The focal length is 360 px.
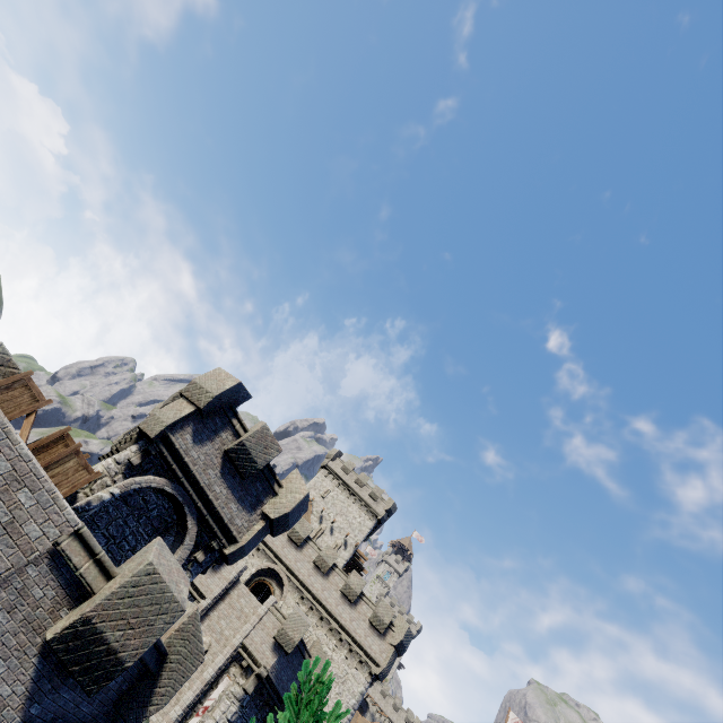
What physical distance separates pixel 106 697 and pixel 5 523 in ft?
15.2

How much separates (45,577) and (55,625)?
0.86 m

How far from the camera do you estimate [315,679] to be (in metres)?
5.25

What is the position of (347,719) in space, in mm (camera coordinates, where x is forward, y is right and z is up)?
(24203, -945, -23938)

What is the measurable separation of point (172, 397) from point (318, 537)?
111 ft

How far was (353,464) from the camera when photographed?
1969 inches

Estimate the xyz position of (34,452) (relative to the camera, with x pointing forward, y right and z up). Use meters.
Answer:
(9.98, -9.03, -2.51)

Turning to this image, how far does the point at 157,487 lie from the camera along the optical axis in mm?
12062

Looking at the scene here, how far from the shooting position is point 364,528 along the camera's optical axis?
45625mm

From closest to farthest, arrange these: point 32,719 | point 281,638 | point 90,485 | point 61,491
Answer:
1. point 32,719
2. point 61,491
3. point 90,485
4. point 281,638

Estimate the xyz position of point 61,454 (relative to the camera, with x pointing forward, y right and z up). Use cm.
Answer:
(1025, -850, -264)

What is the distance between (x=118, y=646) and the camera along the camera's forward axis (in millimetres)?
6668

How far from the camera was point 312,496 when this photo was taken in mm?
46125

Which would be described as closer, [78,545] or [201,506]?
[78,545]

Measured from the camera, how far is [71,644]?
640 cm

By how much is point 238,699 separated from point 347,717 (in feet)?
28.3

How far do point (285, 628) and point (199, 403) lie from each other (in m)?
17.3

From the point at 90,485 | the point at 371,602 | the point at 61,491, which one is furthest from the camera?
the point at 371,602

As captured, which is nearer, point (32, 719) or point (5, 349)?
point (32, 719)

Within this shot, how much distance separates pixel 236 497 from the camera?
1343 cm

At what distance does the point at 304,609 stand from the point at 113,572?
976 inches

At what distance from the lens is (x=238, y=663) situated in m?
21.2

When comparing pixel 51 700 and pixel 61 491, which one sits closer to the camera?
pixel 51 700
